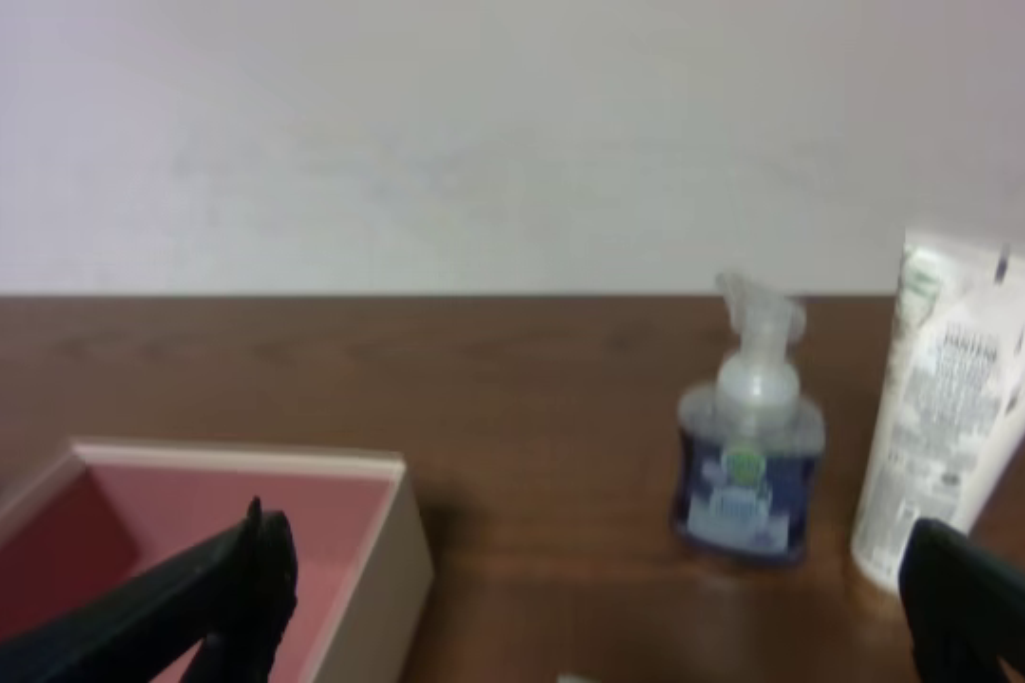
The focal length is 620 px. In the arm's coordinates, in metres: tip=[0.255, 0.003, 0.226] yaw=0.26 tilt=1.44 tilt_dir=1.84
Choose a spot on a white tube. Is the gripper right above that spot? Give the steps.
White tube: at (995, 325)
Spot straight below the gripper: below the image
Gap right in the image ≈ 0.158 m
Gap up in the image ≈ 0.149 m
Image right, in the arm's axes = (cos(yaw), sin(yaw)) = (cos(0.26), sin(0.26)) = (0.966, 0.257)
Image up, in the arm's axes = (-sin(yaw), cos(yaw)) = (-0.257, 0.966)
Move = gap right * image right + gap up * image up = 0.158 * (0.966, 0.257) + 0.149 * (-0.257, 0.966) = (0.114, 0.185) m
Goal = tip + move = (0.255, 0.003) + (0.114, 0.185) = (0.369, 0.188) m
Distance to move = sqrt(0.114^2 + 0.185^2) = 0.217 m
Lined up (within 0.02 m)? 0.217 >= 0.02, so no
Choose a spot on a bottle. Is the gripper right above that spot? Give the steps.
Bottle: at (750, 425)
Spot straight below the gripper: below the image
Gap right in the image ≈ 0.069 m
Gap up in the image ≈ 0.179 m
Image right, in the arm's axes = (cos(yaw), sin(yaw)) = (cos(0.26), sin(0.26)) = (0.966, 0.257)
Image up, in the arm's axes = (-sin(yaw), cos(yaw)) = (-0.257, 0.966)
Move = gap right * image right + gap up * image up = 0.069 * (0.966, 0.257) + 0.179 * (-0.257, 0.966) = (0.021, 0.191) m
Goal = tip + move = (0.255, 0.003) + (0.021, 0.191) = (0.276, 0.194) m
Distance to move = sqrt(0.021^2 + 0.191^2) = 0.192 m
Lined up (within 0.02 m)? 0.192 >= 0.02, so no
